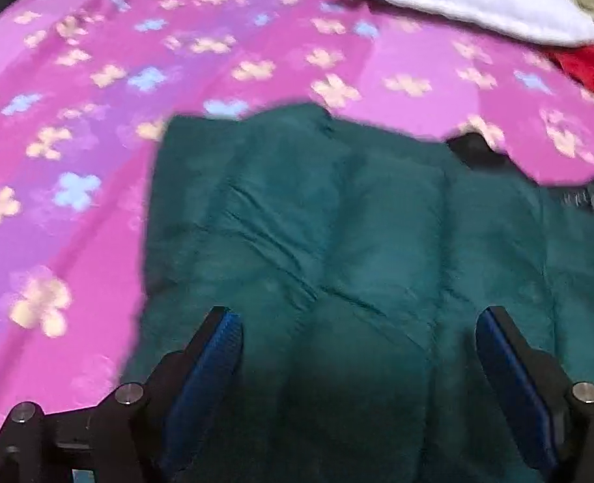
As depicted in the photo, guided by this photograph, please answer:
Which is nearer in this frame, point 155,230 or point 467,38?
point 155,230

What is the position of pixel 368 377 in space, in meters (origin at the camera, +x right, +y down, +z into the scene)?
(0.023, 0.046, 0.126)

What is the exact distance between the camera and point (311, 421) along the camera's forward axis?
0.117 metres

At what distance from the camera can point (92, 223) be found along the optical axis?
0.757 feet

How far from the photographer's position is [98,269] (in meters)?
0.210

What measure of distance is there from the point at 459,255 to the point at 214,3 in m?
0.502

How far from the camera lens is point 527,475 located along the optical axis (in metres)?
0.099

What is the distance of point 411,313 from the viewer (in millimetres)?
141

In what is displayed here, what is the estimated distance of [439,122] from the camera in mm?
304

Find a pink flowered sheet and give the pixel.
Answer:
(2, 135)

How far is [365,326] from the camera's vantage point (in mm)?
138

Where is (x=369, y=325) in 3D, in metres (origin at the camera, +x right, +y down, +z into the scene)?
(0.025, 0.030, 0.138)

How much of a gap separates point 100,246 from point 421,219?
18.1cm

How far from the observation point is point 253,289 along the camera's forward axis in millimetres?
143

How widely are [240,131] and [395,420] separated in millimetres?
142

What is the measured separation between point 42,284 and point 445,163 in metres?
0.249

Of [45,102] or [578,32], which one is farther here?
[578,32]
